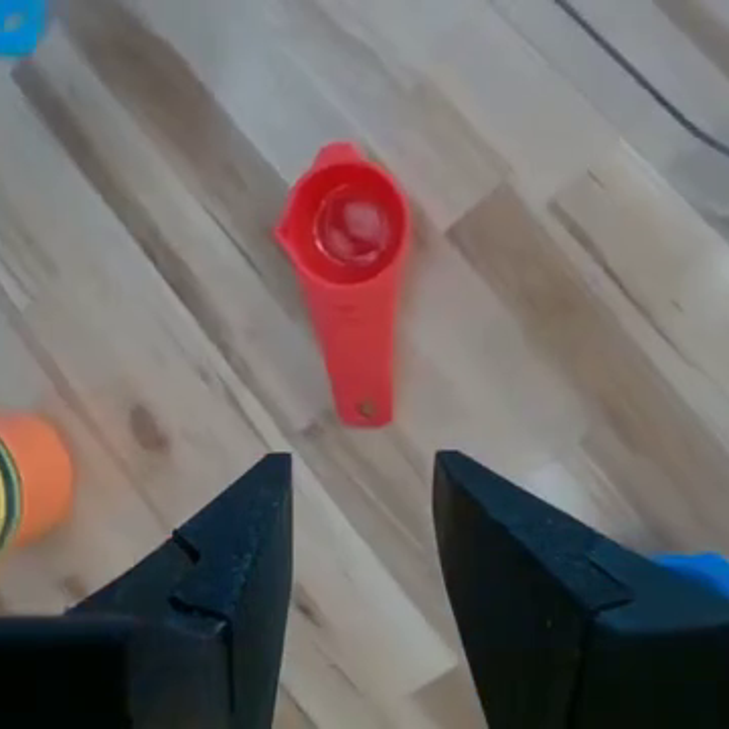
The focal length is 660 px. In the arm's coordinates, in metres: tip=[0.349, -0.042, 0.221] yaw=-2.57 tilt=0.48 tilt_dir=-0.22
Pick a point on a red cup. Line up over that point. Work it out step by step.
Red cup: pixel (343, 229)
Going straight down, the gripper lands at: (487, 393)
Gap right in the image ≈ -0.070 m
Gap up in the image ≈ 0.082 m
Image right, in the arm's axes = (cos(yaw), sin(yaw)) = (cos(-2.57), sin(-2.57)) = (-0.841, -0.541)
Image up, in the arm's axes = (-sin(yaw), cos(yaw)) = (0.541, -0.841)
Move = gap right * image right + gap up * image up = -0.070 * (-0.841, -0.541) + 0.082 * (0.541, -0.841) = (0.103, -0.031) m
Target = tip + move = (0.349, -0.042) + (0.103, -0.031) = (0.452, -0.073) m
Length of the move = sqrt(0.103^2 + (-0.031)^2) = 0.108 m
Lined up before moving (within 0.02 m)? 0.108 >= 0.02, so no
